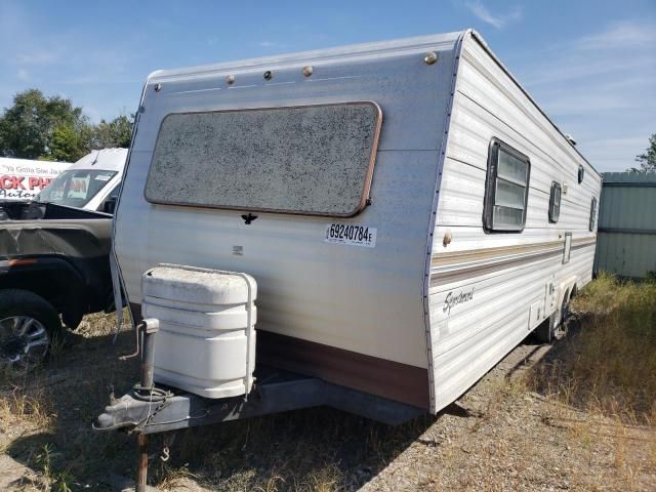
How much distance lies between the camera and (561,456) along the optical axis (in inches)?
144

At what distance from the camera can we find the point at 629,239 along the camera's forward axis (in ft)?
41.5

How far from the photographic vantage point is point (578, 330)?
777cm

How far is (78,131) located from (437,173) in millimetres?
38352

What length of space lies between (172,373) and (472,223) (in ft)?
6.44

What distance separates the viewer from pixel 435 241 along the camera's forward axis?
2783 millimetres

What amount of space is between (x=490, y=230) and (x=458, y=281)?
0.64 meters

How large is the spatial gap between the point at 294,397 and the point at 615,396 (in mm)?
3177

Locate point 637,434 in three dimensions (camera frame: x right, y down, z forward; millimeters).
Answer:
(2324, 1415, 4098)

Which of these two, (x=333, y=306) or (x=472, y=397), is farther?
(x=472, y=397)

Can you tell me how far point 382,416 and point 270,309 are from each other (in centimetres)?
93

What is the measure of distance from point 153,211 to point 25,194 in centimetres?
1662

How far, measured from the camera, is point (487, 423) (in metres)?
4.18

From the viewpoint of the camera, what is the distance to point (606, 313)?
337 inches

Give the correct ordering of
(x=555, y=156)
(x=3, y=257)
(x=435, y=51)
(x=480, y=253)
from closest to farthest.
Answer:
(x=435, y=51) < (x=480, y=253) < (x=3, y=257) < (x=555, y=156)

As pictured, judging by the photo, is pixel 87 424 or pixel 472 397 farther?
pixel 472 397

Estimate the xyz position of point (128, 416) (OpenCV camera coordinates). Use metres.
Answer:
(-1.02, 0.87, 2.78)

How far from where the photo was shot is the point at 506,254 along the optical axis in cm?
410

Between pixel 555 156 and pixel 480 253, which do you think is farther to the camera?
pixel 555 156

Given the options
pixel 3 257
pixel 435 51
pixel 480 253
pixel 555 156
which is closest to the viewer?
pixel 435 51

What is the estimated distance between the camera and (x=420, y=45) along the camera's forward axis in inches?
119

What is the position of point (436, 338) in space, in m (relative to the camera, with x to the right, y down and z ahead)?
(0.58, 0.50, 2.92)

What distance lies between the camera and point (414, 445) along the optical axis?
3.80m
